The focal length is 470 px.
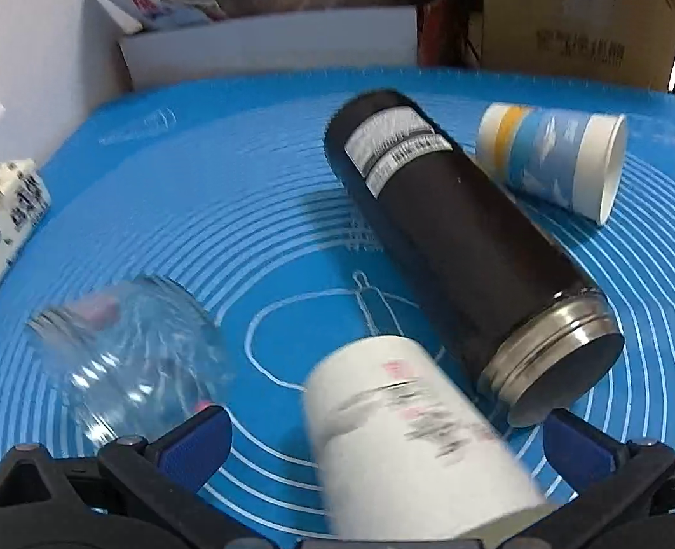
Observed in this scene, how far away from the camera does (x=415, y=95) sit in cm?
40.8

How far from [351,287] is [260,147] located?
17.5cm

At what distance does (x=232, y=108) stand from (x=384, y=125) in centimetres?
24.3

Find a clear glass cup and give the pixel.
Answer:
(133, 354)

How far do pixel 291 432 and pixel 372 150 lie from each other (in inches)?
5.57

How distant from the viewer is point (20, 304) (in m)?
0.274

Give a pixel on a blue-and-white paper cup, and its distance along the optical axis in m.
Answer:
(553, 163), 0.245 m

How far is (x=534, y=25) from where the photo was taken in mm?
450

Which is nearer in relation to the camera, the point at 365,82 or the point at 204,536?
the point at 204,536

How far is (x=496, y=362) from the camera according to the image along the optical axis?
0.505ft

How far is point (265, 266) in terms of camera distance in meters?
0.268

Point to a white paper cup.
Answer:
[421,436]

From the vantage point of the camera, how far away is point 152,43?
493mm

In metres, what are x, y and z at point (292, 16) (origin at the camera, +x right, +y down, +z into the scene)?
(-0.053, -0.266, 0.439)

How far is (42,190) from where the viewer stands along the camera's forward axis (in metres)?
0.338

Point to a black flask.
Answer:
[465, 259]

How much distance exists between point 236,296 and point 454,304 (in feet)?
0.414

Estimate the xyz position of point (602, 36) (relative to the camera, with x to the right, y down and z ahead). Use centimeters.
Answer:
(29.0, -27.7, 42.8)

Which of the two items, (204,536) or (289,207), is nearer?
(204,536)

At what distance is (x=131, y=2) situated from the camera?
436mm

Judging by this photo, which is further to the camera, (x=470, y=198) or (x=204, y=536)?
(x=470, y=198)
